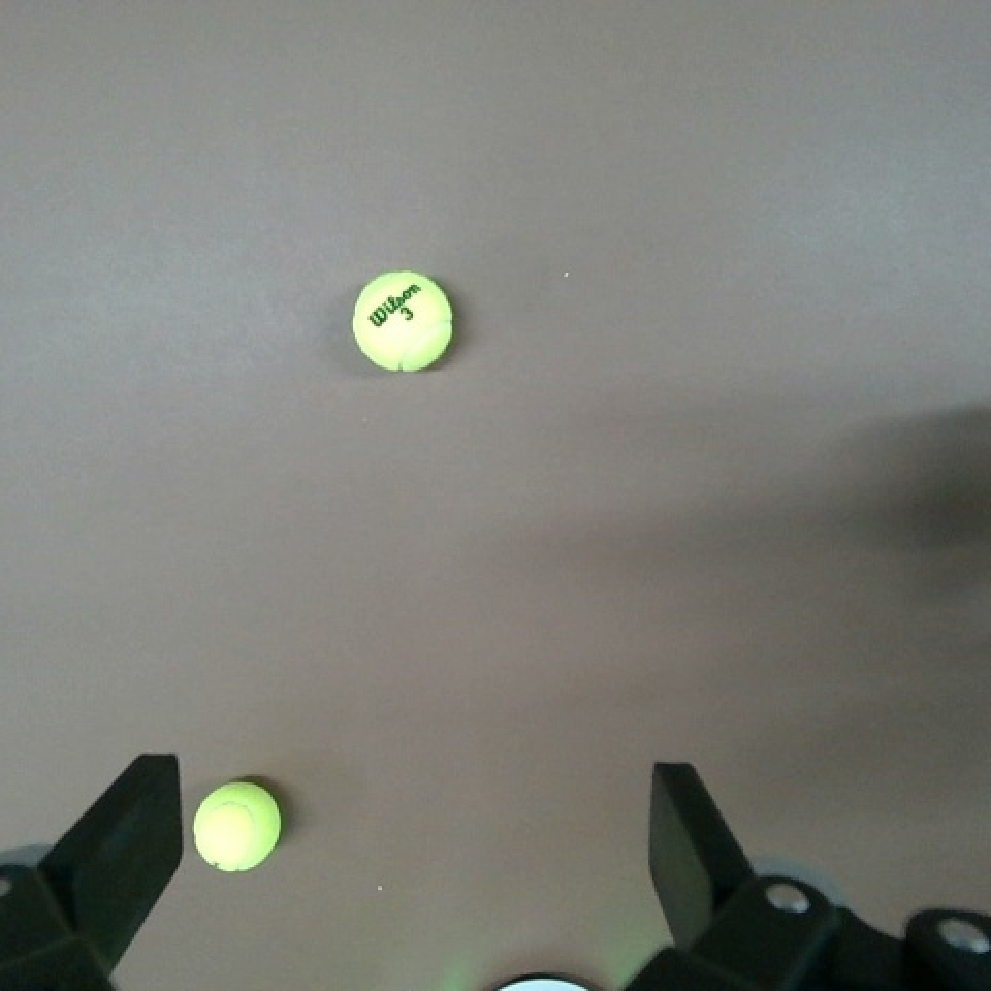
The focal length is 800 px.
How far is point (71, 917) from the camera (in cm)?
11.3
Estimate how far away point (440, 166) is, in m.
0.574
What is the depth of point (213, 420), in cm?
61.3
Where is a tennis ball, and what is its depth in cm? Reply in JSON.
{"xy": [403, 310], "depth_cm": 53.3}
